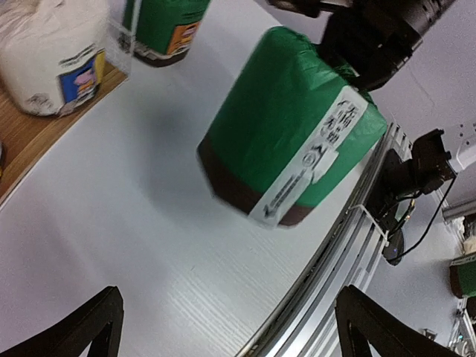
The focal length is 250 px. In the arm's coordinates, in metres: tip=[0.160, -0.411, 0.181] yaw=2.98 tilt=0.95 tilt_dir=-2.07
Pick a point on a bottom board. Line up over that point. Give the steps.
Bottom board: at (22, 149)
Spot straight below the gripper: (160, 289)
Gap right in the image ≈ -0.177 m
Gap up in the image ≈ 0.123 m
Image right, in the arm's axes = (cos(yaw), sin(yaw)) = (cos(2.98), sin(2.98)) = (-0.987, 0.161)
Image up, in the arm's axes = (-sin(yaw), cos(yaw)) = (-0.161, -0.987)
Move = gap right × image right + gap up × image up = -0.177 × (-0.987, 0.161) + 0.123 × (-0.161, -0.987) = (0.155, -0.150) m
Target = tip + move = (0.160, -0.411) + (0.155, -0.150) = (0.315, -0.561) m
Distance to move = √(0.155² + (-0.150)²) = 0.216 m
Lined up before moving (within 0.02 m)? 0.216 ≥ 0.02, so no
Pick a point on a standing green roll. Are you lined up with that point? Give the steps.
Standing green roll: at (163, 26)
Spot straight below the gripper: (160, 289)
Gap right in the image ≈ -0.049 m
Gap up in the image ≈ 0.291 m
Image right, in the arm's axes = (cos(yaw), sin(yaw)) = (cos(2.98), sin(2.98)) = (-0.987, 0.161)
Image up, in the arm's axes = (-sin(yaw), cos(yaw)) = (-0.161, -0.987)
Move = gap right × image right + gap up × image up = -0.049 × (-0.987, 0.161) + 0.291 × (-0.161, -0.987) = (0.002, -0.295) m
Target = tip + move = (0.160, -0.411) + (0.002, -0.295) = (0.162, -0.706) m
Distance to move = √(0.002² + (-0.295)²) = 0.295 m
Lined up (within 0.02 m)? 0.295 ≥ 0.02, so no
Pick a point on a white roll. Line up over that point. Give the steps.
White roll: at (52, 52)
Spot straight below the gripper: (160, 289)
Gap right in the image ≈ -0.140 m
Gap up in the image ≈ 0.171 m
Image right, in the arm's axes = (cos(yaw), sin(yaw)) = (cos(2.98), sin(2.98)) = (-0.987, 0.161)
Image up, in the arm's axes = (-sin(yaw), cos(yaw)) = (-0.161, -0.987)
Move = gap right × image right + gap up × image up = -0.140 × (-0.987, 0.161) + 0.171 × (-0.161, -0.987) = (0.111, -0.191) m
Target = tip + move = (0.160, -0.411) + (0.111, -0.191) = (0.271, -0.602) m
Distance to move = √(0.111² + (-0.191)²) = 0.221 m
Lined up before moving (within 0.02 m)? 0.221 ≥ 0.02, so no
